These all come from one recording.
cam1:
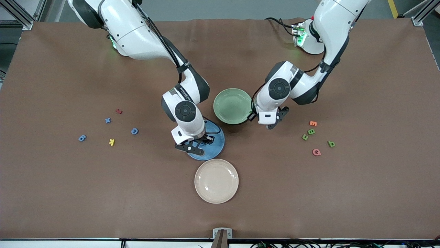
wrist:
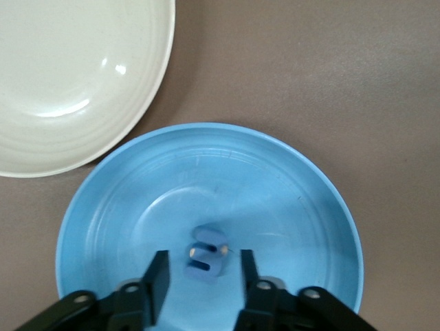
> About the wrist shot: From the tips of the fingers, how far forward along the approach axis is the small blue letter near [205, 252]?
The fingertips would draw level with the small blue letter near [205, 252] after a forward move of 1.9 centimetres.
